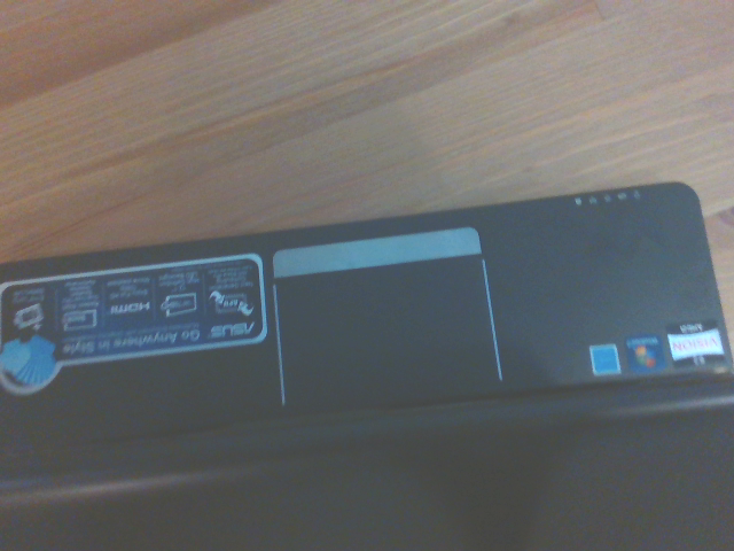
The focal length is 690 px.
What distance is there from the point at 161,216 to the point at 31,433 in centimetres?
10.1

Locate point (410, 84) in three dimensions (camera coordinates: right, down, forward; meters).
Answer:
(0.020, -0.087, 0.303)

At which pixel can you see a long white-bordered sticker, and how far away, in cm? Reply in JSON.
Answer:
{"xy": [132, 321], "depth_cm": 27.8}

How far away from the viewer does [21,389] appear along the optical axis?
27.4cm

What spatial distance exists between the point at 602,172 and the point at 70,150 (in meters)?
0.23

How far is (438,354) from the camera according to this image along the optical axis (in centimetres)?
27.1

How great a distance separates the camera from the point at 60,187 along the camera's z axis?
0.994 feet

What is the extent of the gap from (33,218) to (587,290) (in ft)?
0.77

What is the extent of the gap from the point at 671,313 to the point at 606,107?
0.305 ft

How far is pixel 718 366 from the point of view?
0.875 ft

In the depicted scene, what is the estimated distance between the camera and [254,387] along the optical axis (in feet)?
0.89

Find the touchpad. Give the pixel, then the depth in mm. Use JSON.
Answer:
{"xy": [388, 327], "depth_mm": 274}

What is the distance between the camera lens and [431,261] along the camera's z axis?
0.28 meters

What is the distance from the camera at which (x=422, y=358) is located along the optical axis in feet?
0.89

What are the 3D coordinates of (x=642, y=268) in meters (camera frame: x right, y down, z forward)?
(0.110, -0.006, 0.276)

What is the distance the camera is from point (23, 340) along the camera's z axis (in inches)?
10.95
